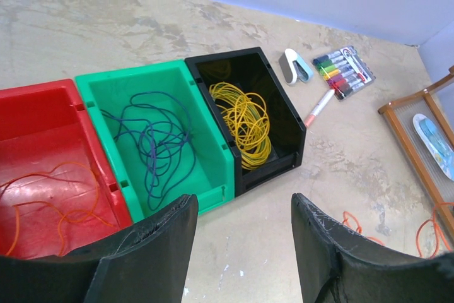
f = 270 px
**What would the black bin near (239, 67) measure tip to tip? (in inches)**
roughly 7.1 inches

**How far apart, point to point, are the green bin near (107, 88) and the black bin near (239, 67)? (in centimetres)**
roughly 18.5 centimetres

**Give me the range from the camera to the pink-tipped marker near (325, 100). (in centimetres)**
roughly 51.6 centimetres

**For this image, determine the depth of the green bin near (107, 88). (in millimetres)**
roughly 296 millimetres

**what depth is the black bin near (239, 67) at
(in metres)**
roughly 0.405 metres

